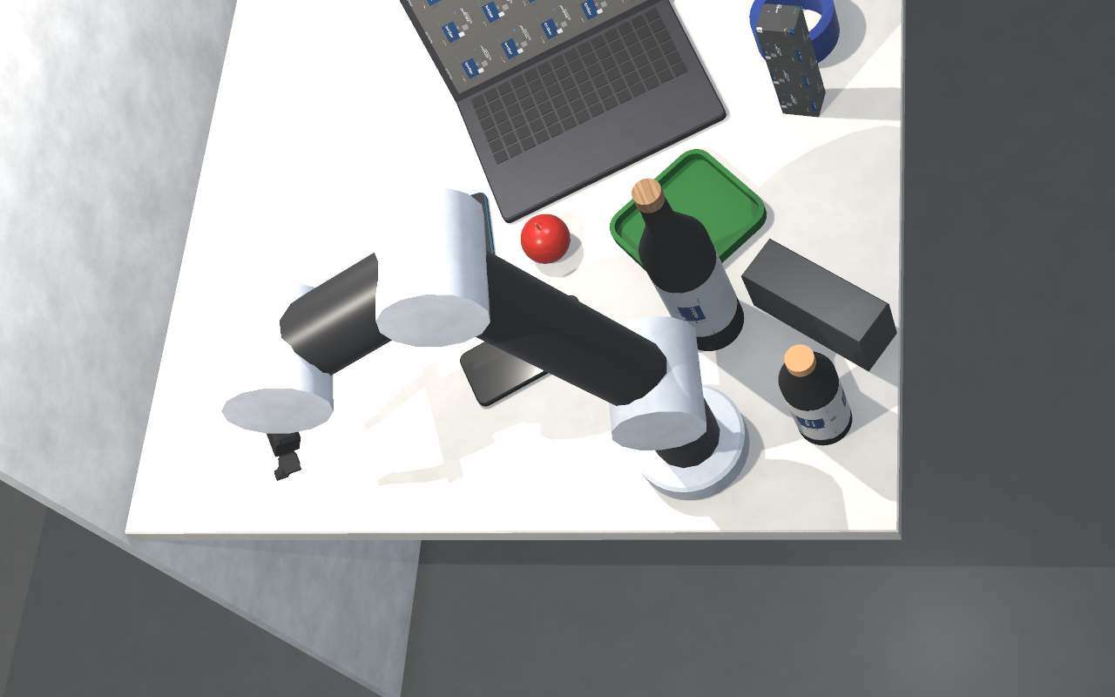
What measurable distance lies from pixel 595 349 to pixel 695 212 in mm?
455

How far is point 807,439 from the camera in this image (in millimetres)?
1736

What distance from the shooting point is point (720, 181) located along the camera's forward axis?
1908mm

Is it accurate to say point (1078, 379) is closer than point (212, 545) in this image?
No

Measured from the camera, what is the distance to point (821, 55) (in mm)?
1930

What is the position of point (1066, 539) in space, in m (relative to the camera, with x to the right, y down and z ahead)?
(0.794, 0.298, 2.495)

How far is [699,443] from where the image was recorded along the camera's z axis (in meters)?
1.69

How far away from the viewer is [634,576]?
268.4 centimetres

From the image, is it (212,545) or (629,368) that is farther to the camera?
(212,545)

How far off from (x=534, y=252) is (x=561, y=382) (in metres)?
0.16

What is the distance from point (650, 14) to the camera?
2.03 m

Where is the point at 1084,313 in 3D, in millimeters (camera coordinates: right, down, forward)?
(869, -58, 2638)

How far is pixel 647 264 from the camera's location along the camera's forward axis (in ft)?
5.47

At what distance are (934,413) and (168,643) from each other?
1.42 meters

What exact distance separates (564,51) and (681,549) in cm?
97.5

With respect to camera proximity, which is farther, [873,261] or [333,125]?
[333,125]

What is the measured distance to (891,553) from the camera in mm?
2569
